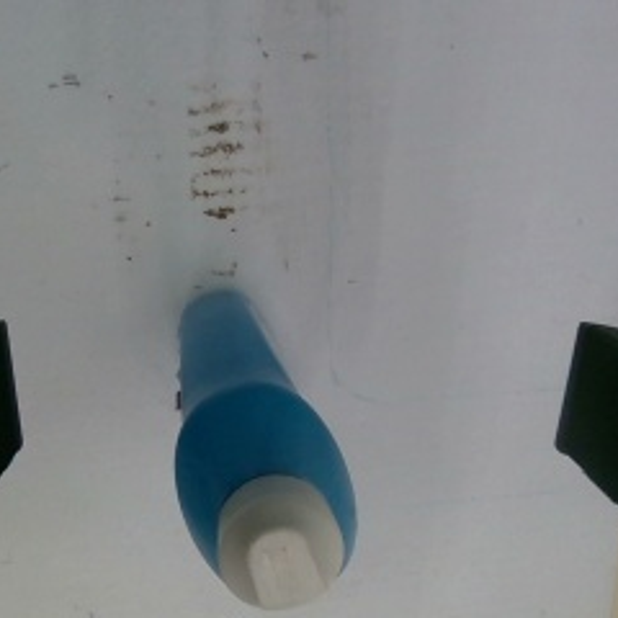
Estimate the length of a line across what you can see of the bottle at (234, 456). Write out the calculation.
Real size ≈ 4.8 cm
Edges: (175, 487), (318, 415)
Size in the image = sqrt((318 - 175)^2 + (487 - 415)^2) = 160 px
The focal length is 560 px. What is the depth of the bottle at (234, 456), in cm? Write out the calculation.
Depth = focal length * real size / size in the image = 560 * 4.8 / 160 = 16.8 cm
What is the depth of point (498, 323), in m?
0.34
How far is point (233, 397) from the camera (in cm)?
17.0
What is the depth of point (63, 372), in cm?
32.2
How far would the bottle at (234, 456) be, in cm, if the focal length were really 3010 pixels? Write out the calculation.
Depth = focal length * real size / size in the image = 3010 * 4.8 / 160 = 90.3 cm
